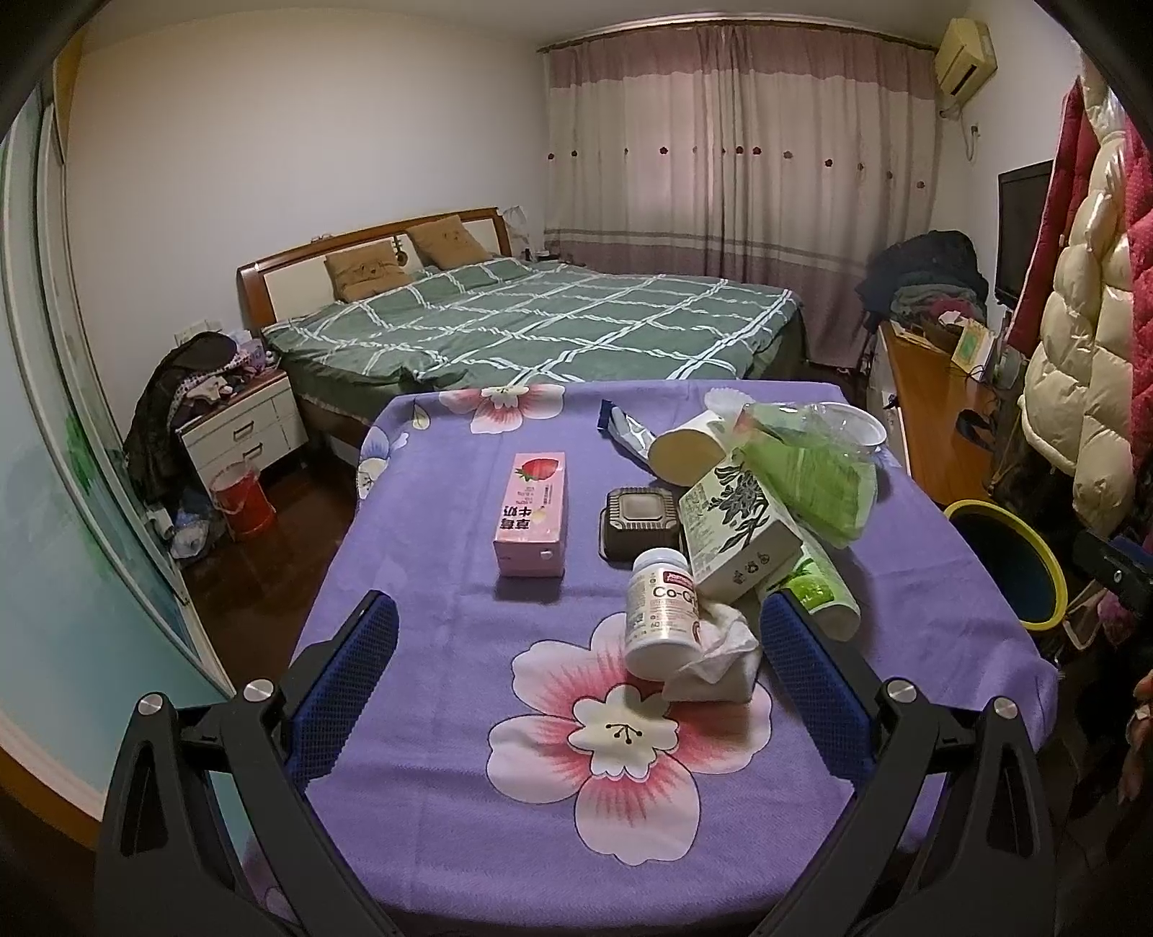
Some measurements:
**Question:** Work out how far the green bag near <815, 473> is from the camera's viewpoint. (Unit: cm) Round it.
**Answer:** 29 cm

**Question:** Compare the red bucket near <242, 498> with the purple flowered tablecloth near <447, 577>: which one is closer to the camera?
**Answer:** The purple flowered tablecloth

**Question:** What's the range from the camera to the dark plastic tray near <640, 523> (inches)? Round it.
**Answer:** 14 in

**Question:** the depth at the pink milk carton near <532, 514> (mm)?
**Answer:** 350 mm

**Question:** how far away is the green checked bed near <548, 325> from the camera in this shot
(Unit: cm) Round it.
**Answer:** 156 cm

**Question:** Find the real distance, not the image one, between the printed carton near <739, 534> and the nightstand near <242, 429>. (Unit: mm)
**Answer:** 2018 mm

